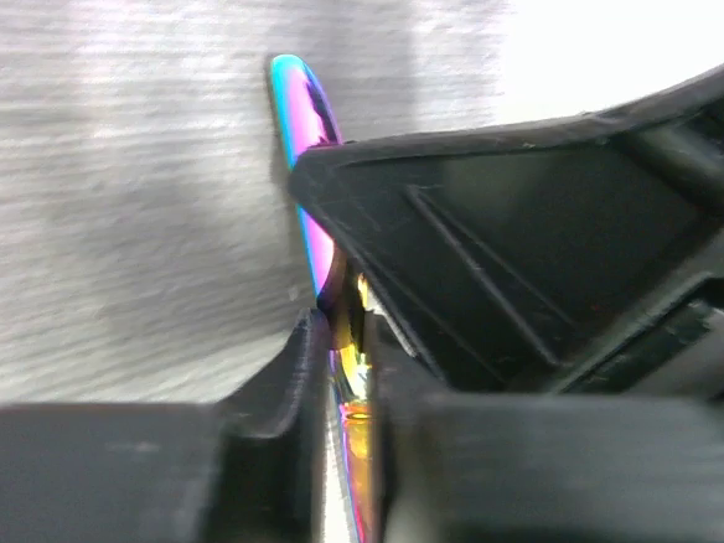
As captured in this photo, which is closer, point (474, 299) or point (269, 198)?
point (474, 299)

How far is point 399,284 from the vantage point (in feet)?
0.370

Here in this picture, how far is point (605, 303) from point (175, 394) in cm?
10.9

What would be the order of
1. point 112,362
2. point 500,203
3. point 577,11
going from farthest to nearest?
point 577,11 → point 112,362 → point 500,203

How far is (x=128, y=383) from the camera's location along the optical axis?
12.4 centimetres

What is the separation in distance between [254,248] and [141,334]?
0.037 meters

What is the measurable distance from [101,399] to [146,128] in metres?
0.070

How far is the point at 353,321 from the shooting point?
0.143 metres

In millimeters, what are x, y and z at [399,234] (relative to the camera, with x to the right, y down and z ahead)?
(9, -8, 110)

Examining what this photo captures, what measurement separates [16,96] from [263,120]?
54 millimetres

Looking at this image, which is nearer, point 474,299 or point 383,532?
point 383,532

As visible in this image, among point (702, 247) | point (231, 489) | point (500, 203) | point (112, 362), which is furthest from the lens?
point (112, 362)

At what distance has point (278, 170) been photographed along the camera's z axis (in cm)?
13.4

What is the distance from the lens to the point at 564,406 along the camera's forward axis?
0.111 ft

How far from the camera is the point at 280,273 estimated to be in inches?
5.62

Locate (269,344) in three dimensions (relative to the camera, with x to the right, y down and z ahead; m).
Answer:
(-0.028, 0.022, 0.146)

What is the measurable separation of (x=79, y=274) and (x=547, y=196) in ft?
0.337

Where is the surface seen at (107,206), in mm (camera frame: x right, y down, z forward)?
(-59, -15, 112)

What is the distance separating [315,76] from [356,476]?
0.432 ft

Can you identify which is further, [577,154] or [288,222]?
[288,222]

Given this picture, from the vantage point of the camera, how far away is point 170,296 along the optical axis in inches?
4.93

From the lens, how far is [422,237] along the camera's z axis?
10.7cm

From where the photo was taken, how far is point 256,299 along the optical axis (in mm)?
140
